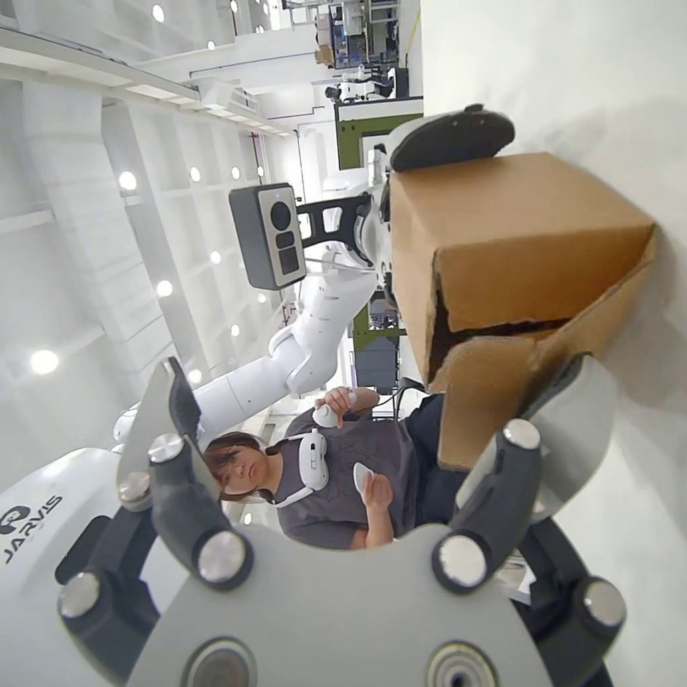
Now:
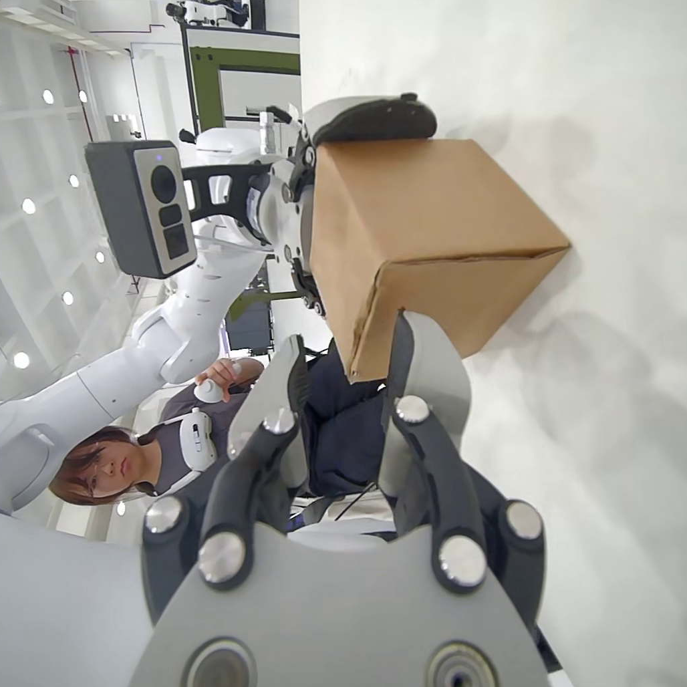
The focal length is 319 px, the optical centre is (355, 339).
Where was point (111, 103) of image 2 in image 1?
[281, 174]
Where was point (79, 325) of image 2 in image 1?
[240, 351]
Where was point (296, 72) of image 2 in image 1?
hidden
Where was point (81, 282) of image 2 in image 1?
[246, 318]
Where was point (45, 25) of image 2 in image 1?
[234, 116]
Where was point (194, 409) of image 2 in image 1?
[314, 429]
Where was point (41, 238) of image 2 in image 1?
[222, 281]
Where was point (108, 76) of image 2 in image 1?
[280, 153]
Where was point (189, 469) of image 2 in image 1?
[303, 485]
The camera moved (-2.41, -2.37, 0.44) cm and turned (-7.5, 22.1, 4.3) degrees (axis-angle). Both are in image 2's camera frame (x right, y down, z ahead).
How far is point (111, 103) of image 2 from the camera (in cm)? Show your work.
In image 1: (281, 174)
Lens distortion: too large to triangulate
Estimated depth ≈ 568.3 cm
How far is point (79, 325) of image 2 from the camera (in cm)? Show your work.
In image 1: (240, 351)
Lens distortion: too large to triangulate
Estimated depth ≈ 542.5 cm
